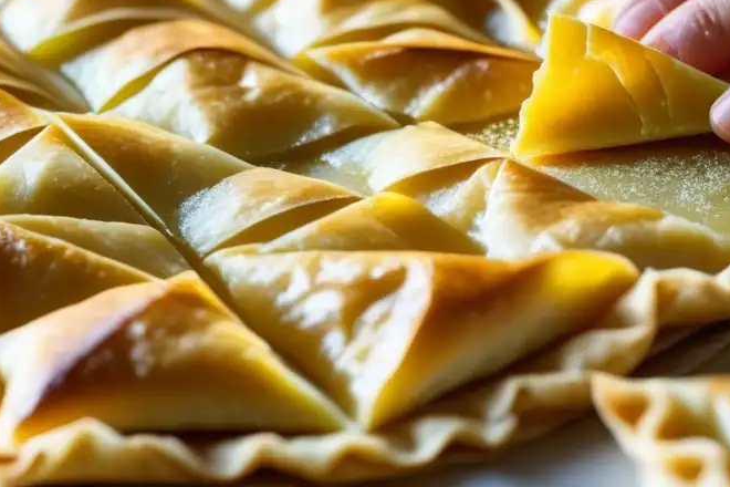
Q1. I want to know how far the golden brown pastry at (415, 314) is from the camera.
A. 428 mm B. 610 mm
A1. A

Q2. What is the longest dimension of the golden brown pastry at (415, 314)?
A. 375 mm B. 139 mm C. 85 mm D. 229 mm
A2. C

